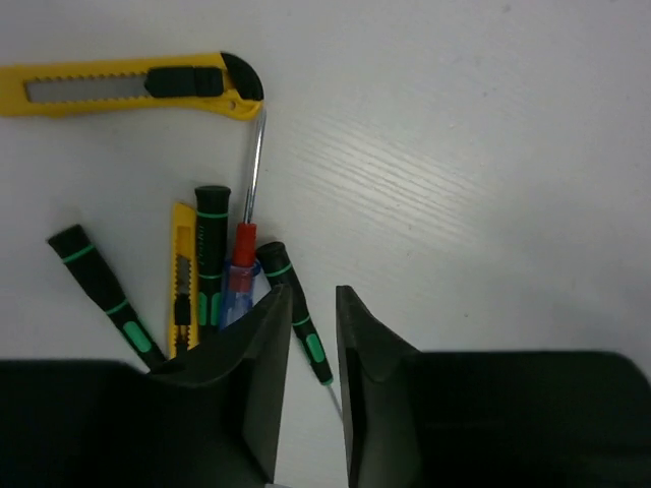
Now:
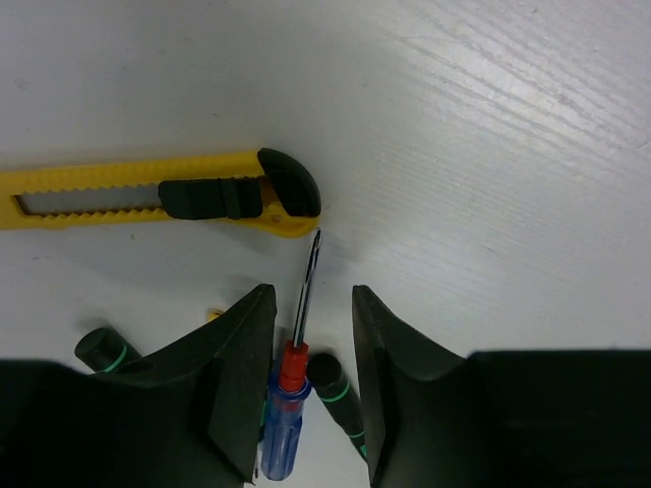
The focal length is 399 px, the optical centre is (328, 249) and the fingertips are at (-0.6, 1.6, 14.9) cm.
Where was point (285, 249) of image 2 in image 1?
[237, 130]
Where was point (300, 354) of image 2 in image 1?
[249, 232]
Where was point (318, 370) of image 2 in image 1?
[266, 252]
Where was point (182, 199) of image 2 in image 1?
[164, 81]
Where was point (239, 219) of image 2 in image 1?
[206, 98]
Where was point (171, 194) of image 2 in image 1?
[156, 77]
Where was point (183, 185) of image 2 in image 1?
[166, 70]
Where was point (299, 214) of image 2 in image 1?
[249, 98]
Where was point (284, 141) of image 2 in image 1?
[237, 48]
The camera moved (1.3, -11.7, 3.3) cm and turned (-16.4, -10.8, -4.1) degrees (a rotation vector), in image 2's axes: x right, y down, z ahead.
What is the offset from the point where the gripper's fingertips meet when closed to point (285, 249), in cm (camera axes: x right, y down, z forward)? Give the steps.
Same point in image 1: (237, 130)
Lens distortion: small
Corrected for the turn = (237, 130) rotated by (16.4, 10.8, 4.1) degrees = (321, -10)
Parallax in y = -10 - 249 = -259 px
Pixels from centre = -10 - 249 = -259 px
Depth = (focal length * move down - pixels from centre * move ahead) / parallax = (399 * (-11.7) - (-259) * 3.3) / (-259) = (-4668.3 - (-854.7)) / (-259) = -3813.6 / (-259) = 14.7 cm
Right of the camera = (x - centre x) * depth / focal length = (285 - 328) * 14.7 / 399 = -1.6 cm
Down from the camera = (y - centre y) * depth / focal length = (249 - 249) * 14.7 / 399 = 0.0 cm
Offset = (right, down, depth) - fingertips = (-1.6, 0.0, 14.7) - (-0.6, 1.6, 14.9) = (-1.0, -1.6, -0.2) cm
Between the fingers? maybe
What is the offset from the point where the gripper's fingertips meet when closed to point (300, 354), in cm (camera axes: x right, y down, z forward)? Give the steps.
Same point in image 1: (249, 232)
Lens distortion: small
Corrected for the turn = (249, 232) rotated by (16.4, 10.8, 4.1) degrees = (329, 111)
Parallax in y = 111 - 354 = -243 px
Pixels from centre = 111 - 249 = -138 px
Depth = (focal length * move down - pixels from centre * move ahead) / parallax = (399 * (-11.7) - (-138) * 3.3) / (-243) = (-4668.3 - (-455.4)) / (-243) = -4212.9 / (-243) = 17.3 cm
Right of the camera = (x - centre x) * depth / focal length = (300 - 328) * 17.3 / 399 = -1.2 cm
Down from the camera = (y - centre y) * depth / focal length = (354 - 249) * 17.3 / 399 = 4.6 cm
Offset = (right, down, depth) - fingertips = (-1.2, 4.6, 17.3) - (-0.6, 1.6, 14.9) = (-0.6, 3.0, 2.4) cm
Between the fingers? no
